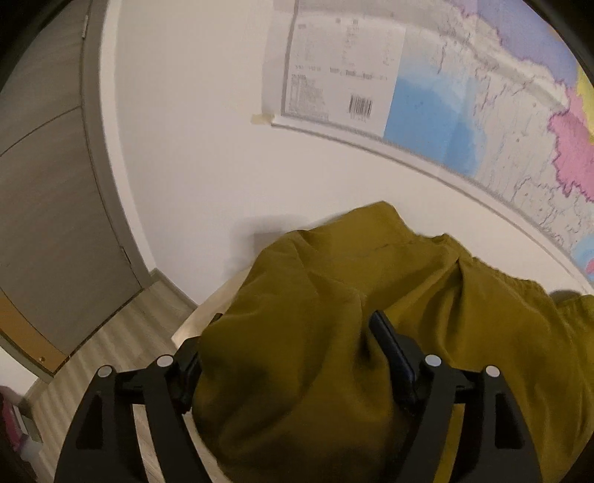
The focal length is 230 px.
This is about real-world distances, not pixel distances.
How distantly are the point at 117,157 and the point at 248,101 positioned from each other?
68.1 centimetres

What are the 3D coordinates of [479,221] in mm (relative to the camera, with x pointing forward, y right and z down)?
(203, 212, -36)

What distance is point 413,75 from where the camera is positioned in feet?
0.494

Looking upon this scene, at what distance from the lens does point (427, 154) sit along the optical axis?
19.9cm

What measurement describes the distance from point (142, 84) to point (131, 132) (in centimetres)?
19.0

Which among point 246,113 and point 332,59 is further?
point 246,113

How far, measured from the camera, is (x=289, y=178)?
1.036 ft

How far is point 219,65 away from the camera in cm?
24.2

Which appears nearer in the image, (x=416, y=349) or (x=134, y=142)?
(x=416, y=349)

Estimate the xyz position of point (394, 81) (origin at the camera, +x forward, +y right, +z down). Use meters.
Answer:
(0.167, 0.097, -0.171)

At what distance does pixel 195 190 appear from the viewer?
1.492ft

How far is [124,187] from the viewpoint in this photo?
0.681 meters

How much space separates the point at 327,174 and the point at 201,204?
1.026 feet

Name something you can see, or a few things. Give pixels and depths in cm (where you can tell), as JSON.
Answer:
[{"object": "large olive-green garment", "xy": [334, 316]}, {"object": "wall map", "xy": [464, 112], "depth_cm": 14.6}, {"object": "grey door", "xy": [48, 208]}]

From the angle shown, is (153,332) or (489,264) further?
(153,332)

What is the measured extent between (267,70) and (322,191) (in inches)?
7.17

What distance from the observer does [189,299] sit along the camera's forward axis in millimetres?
933

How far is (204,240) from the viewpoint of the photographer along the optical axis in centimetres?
54.9
